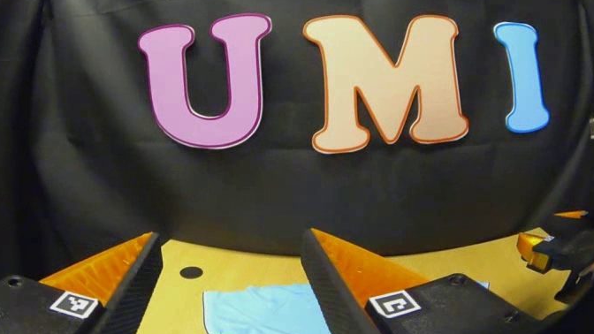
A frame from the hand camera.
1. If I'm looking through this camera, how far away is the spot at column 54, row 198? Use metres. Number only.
0.603
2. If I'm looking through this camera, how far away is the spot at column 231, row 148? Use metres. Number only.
0.554
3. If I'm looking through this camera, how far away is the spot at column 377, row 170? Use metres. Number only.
0.552
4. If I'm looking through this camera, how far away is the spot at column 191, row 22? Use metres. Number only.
0.485
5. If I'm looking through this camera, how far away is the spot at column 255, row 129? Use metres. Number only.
0.536
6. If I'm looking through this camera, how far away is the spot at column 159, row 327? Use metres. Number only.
0.387
